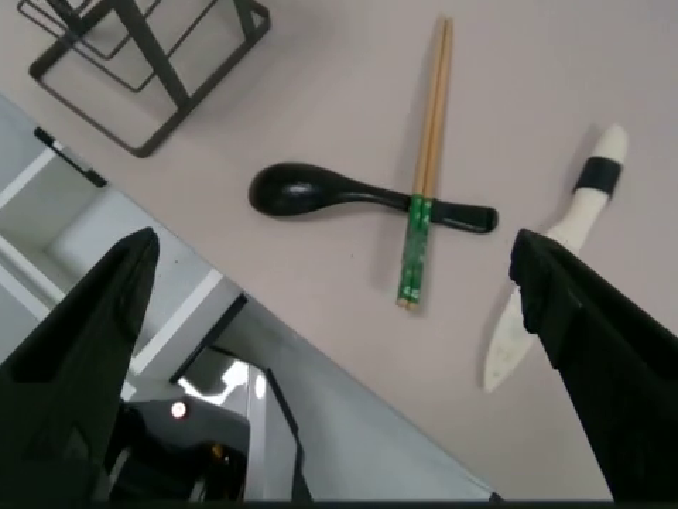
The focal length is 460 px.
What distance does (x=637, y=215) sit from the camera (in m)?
0.330

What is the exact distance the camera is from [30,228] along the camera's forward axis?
67.2 cm

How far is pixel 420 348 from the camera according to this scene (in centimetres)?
29.5

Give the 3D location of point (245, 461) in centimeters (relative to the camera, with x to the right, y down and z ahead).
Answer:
(-17.3, 37.8, 82.4)

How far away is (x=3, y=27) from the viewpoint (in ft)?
1.122

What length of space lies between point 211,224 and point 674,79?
36.1 centimetres

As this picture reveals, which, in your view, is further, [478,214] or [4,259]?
[4,259]

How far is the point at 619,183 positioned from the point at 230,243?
273 mm

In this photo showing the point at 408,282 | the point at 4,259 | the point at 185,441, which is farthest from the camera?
the point at 185,441

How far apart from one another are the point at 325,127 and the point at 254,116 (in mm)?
52

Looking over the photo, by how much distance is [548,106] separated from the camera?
349 millimetres

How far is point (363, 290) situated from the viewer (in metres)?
0.303

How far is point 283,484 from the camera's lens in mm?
794

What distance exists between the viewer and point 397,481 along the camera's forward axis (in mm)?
960

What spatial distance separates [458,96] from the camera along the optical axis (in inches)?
13.65

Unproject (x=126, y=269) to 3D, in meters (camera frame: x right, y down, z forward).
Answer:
(-0.047, 0.003, 0.099)

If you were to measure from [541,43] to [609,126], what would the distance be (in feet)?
0.271

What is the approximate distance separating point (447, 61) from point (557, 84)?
0.279 feet

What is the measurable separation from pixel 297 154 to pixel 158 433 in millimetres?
716

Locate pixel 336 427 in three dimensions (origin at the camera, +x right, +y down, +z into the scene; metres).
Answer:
(-0.007, 0.349, 0.926)

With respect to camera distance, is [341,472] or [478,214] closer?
[478,214]

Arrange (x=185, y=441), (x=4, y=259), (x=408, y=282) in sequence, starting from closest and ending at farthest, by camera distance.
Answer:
(x=408, y=282) → (x=4, y=259) → (x=185, y=441)
